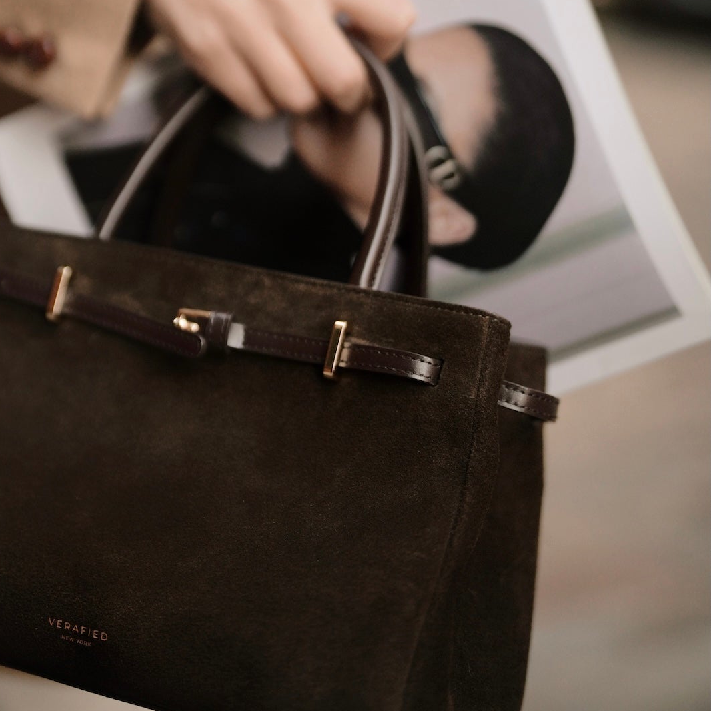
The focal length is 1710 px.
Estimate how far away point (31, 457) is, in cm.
72.7
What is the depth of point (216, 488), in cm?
68.7
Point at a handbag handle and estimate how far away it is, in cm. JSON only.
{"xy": [383, 189], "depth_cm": 72.3}
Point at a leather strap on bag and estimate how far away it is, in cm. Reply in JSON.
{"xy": [241, 338], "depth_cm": 70.4}
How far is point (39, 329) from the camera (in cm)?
75.9
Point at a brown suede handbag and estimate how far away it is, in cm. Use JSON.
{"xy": [216, 489], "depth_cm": 68.7}
